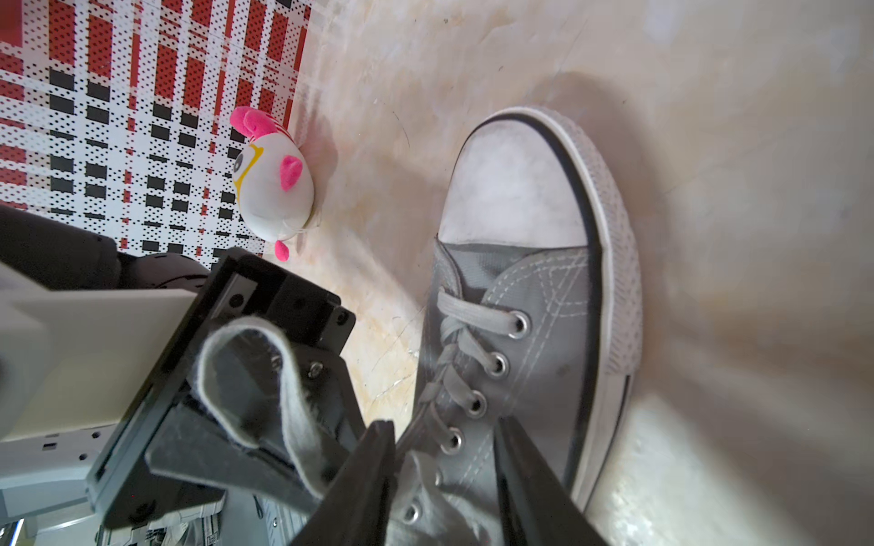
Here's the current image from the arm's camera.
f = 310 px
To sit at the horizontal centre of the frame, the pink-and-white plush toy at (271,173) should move right.
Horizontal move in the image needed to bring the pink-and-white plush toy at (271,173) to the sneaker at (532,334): right.
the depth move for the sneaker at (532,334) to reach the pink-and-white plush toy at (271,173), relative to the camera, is farther
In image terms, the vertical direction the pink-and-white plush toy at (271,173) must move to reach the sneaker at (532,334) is down.
